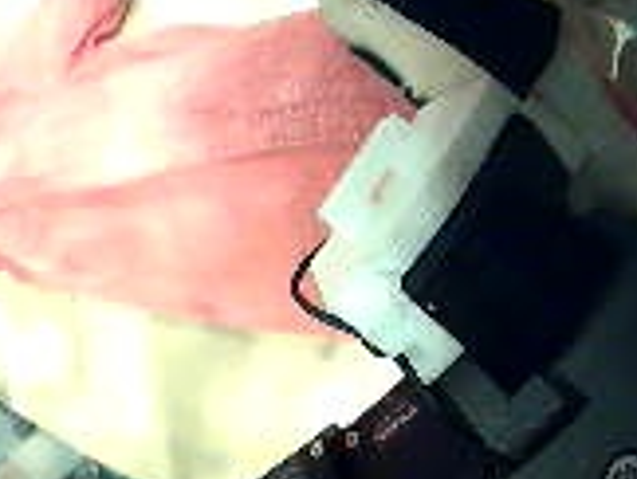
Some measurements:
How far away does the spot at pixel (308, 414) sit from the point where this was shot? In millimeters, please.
Approximately 250 mm.
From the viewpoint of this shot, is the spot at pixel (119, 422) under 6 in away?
No
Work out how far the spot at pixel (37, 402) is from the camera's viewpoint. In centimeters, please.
It's roughly 25.5 cm from the lens.
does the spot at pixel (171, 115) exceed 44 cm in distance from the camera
No
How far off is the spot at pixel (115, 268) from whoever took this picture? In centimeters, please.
Looks like 23.5 cm.
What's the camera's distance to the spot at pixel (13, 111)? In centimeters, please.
Approximately 20.5 cm.
